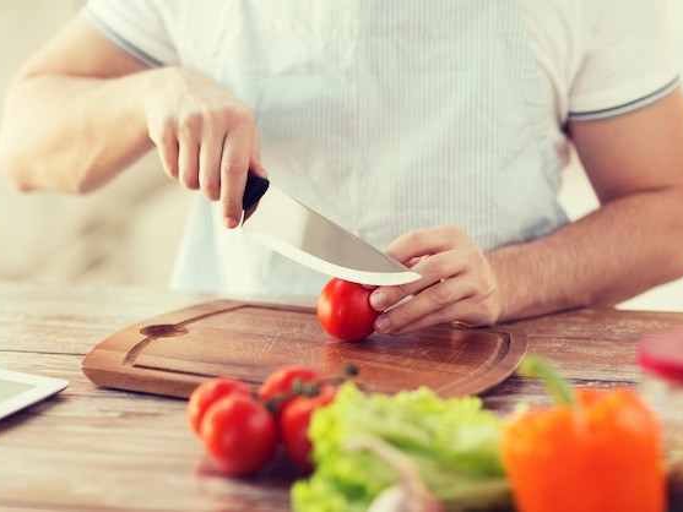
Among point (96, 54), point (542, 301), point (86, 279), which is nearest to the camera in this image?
point (542, 301)

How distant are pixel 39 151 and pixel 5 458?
959mm

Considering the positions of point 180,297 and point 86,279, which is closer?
point 180,297

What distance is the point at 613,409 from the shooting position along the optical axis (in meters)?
0.73

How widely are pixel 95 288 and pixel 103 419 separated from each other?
2.29 ft

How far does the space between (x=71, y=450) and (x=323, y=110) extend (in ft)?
2.85

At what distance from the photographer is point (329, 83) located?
5.61 ft

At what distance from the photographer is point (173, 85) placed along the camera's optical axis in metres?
1.51

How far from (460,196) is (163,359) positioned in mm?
661

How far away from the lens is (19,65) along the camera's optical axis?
3.14 m

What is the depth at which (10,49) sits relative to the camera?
3.12 m

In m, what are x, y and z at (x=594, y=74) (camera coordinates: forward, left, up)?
(1.71, -0.44, 0.32)

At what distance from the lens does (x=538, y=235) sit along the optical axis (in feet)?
5.83

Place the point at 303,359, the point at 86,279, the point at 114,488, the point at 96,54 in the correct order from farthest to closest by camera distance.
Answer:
the point at 86,279 → the point at 96,54 → the point at 303,359 → the point at 114,488

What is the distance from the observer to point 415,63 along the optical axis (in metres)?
1.69

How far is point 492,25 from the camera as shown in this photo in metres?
1.67

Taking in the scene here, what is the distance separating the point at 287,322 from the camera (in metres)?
1.48

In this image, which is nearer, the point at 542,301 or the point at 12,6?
the point at 542,301

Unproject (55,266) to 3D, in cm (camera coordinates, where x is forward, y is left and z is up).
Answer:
(347, 101, -4)

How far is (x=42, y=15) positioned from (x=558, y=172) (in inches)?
85.9

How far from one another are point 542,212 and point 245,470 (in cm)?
97

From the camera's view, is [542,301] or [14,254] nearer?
[542,301]

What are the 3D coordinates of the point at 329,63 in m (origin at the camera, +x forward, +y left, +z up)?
(1.71, 0.02, 0.34)
